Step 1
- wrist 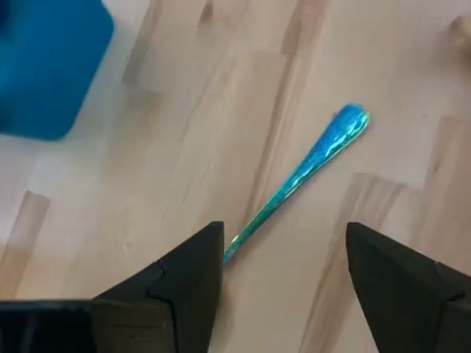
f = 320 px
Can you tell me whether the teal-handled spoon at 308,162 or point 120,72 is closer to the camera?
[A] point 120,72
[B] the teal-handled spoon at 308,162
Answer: B
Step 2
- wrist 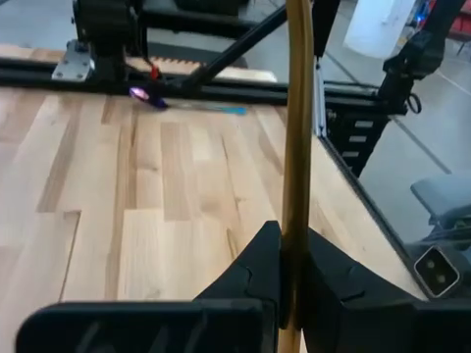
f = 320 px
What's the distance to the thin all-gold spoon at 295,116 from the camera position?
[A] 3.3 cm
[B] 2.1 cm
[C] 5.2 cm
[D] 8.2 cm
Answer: D
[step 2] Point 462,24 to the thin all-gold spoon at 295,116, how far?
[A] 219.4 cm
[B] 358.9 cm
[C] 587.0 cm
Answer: C
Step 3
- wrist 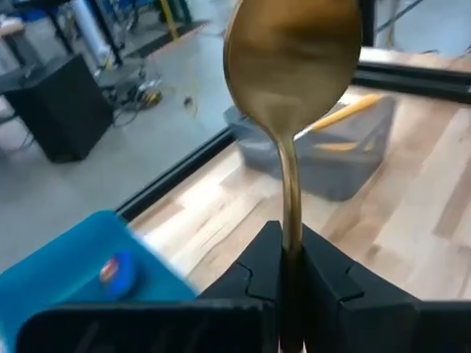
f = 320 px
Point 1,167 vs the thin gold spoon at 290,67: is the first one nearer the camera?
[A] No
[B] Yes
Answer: A
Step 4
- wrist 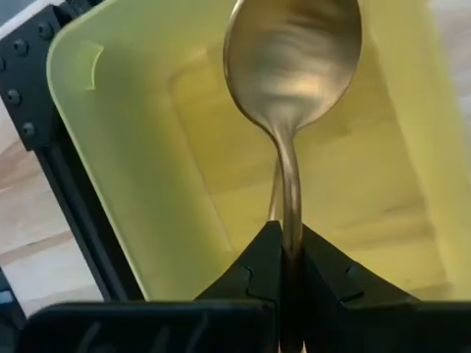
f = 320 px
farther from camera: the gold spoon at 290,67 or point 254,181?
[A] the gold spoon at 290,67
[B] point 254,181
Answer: B
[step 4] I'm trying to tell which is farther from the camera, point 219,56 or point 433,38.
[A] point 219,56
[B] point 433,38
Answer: A
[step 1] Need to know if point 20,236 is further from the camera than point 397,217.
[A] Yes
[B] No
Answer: A
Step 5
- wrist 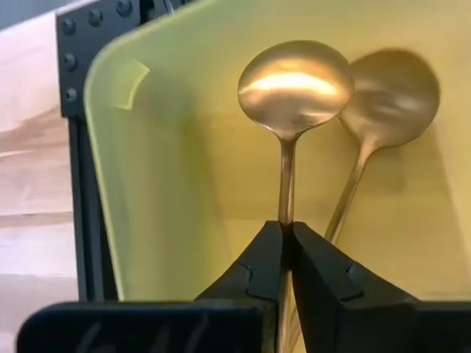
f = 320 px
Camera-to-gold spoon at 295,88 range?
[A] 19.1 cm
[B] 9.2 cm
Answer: B
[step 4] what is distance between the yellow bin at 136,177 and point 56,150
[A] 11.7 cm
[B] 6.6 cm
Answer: B
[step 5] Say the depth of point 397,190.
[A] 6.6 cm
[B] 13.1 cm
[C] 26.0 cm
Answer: B
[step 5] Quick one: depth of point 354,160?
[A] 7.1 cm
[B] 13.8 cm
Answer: B
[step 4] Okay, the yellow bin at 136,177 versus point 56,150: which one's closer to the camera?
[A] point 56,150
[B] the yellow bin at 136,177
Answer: B
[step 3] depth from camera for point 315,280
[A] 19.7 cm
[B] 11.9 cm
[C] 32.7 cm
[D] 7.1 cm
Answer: D
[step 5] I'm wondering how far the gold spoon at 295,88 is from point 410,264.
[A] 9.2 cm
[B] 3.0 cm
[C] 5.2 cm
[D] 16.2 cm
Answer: A
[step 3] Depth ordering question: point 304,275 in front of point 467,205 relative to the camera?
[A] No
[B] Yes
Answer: B
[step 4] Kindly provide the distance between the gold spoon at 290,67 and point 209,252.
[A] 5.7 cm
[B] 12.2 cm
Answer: B
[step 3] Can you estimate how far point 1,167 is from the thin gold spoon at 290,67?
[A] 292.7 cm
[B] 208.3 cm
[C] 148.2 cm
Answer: A
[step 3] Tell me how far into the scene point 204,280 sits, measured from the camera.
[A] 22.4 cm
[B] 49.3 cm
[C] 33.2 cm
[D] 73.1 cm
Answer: C
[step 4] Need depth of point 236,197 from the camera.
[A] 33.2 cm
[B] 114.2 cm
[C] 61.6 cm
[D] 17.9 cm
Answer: D
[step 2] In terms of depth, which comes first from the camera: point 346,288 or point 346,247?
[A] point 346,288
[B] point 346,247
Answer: A
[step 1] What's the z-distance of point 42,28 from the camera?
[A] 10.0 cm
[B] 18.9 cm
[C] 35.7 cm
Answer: B
